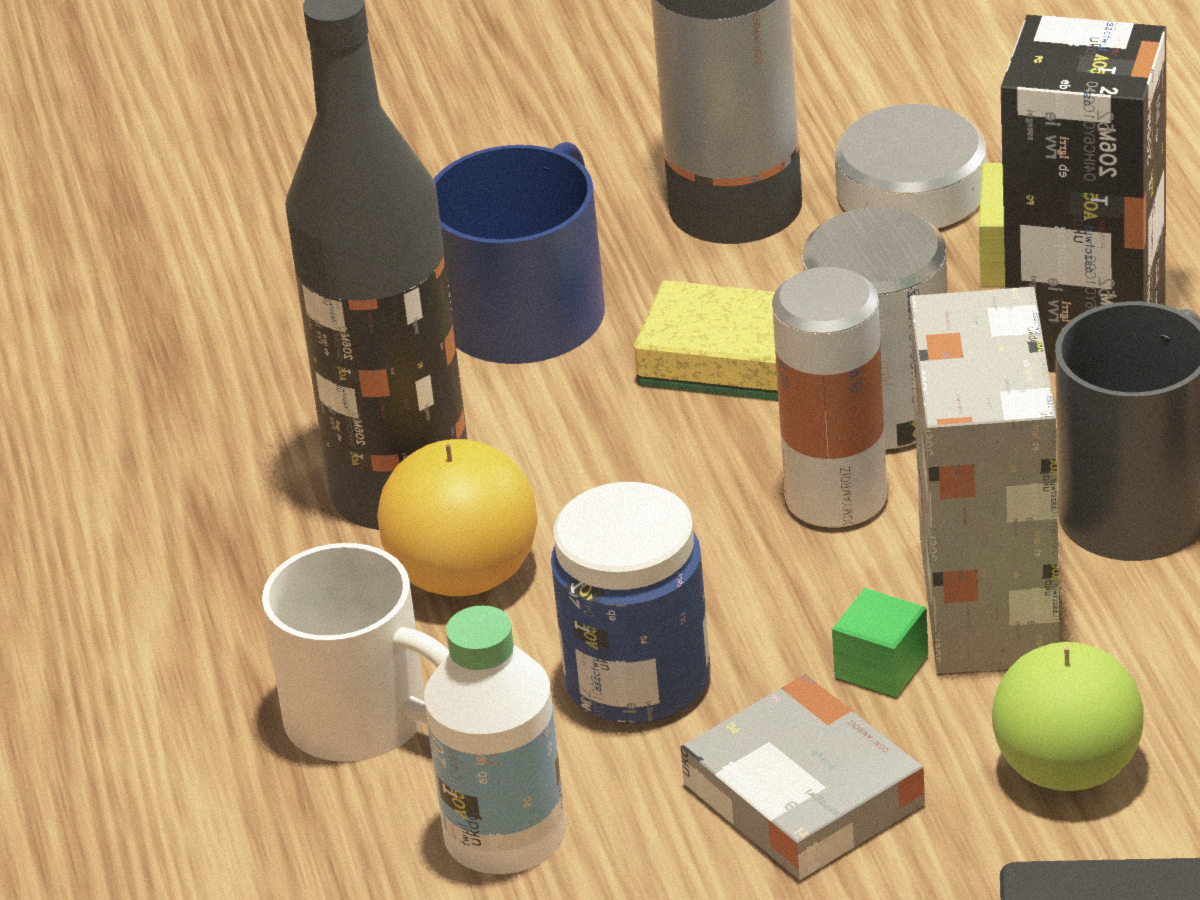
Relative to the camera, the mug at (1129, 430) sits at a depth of 2.11 m.
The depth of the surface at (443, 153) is 2.49 m.
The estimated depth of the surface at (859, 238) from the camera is 2.21 m.
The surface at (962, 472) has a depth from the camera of 2.03 m.
